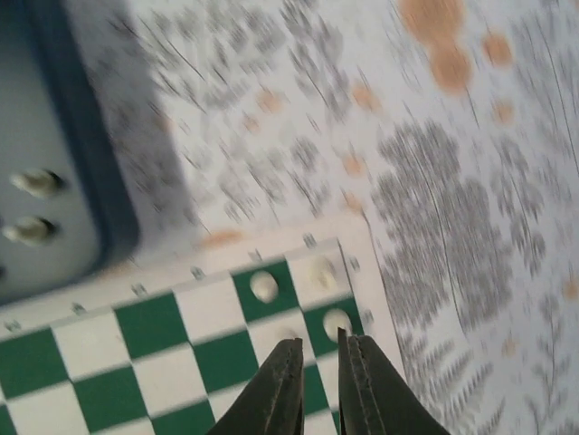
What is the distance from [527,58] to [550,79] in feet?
0.08

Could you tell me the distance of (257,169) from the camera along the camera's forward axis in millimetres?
255

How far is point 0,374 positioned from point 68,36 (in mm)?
205

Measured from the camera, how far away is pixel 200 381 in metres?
0.25

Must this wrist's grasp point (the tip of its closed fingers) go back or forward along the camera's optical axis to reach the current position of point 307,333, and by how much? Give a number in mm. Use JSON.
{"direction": "forward", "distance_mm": 165}

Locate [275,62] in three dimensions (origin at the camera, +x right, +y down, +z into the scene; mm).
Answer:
(-9, -100, 253)

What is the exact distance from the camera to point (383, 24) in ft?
0.85

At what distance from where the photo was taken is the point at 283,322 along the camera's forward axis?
25.8 cm

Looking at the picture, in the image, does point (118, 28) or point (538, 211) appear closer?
point (118, 28)

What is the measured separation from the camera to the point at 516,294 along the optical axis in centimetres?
27.3

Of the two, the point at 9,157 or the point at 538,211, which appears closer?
the point at 9,157

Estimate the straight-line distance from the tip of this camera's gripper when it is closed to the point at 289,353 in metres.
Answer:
0.02

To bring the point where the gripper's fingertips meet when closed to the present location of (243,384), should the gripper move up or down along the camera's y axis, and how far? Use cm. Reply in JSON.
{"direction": "down", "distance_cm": 7.5}

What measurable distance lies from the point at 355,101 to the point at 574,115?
17.0cm

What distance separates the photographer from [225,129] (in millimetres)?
252

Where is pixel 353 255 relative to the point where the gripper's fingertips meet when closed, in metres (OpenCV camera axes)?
(0.034, -0.009, 0.166)

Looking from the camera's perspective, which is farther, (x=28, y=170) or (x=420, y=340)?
(x=420, y=340)

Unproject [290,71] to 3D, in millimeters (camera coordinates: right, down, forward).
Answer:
(1, -95, 254)

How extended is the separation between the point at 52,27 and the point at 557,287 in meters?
0.38

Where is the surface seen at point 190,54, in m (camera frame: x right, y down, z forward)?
(-0.061, -0.101, 0.249)

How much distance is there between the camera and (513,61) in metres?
0.27

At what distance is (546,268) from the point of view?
0.28 m

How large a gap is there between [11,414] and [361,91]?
297 millimetres

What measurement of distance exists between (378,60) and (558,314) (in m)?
0.23

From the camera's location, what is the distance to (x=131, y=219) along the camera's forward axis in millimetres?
244
